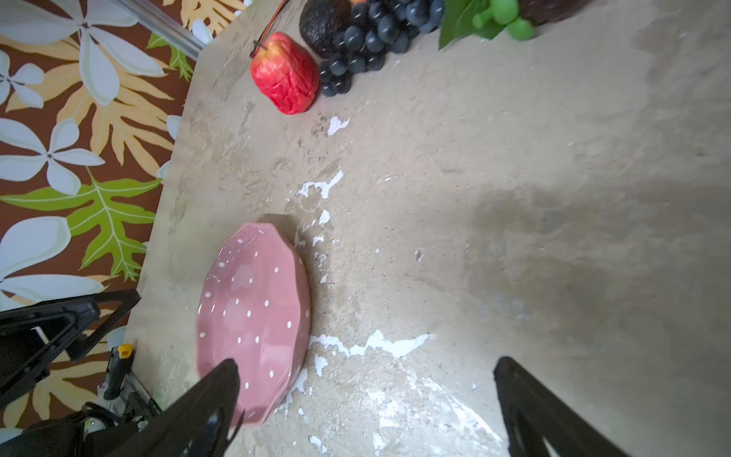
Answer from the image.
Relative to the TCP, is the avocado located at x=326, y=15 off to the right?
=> no
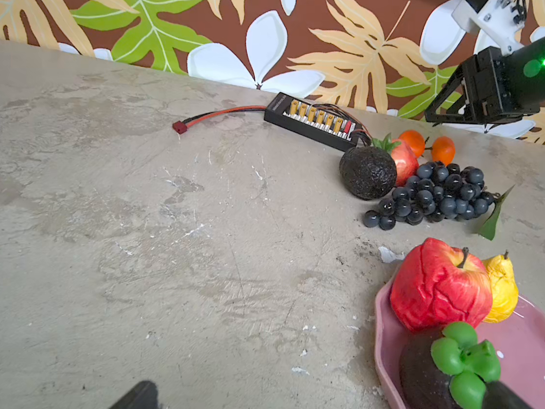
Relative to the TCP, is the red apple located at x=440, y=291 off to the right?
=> yes
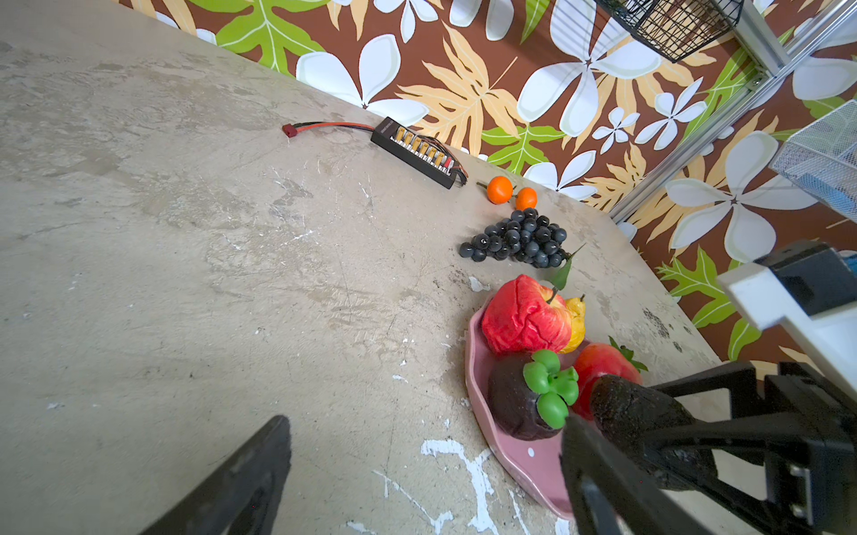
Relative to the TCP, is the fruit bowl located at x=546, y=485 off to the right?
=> yes
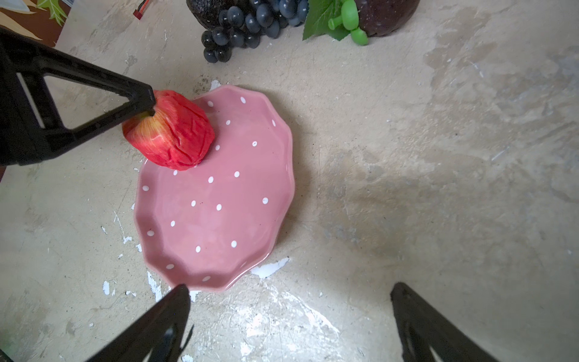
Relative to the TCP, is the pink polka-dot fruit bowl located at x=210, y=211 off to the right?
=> no
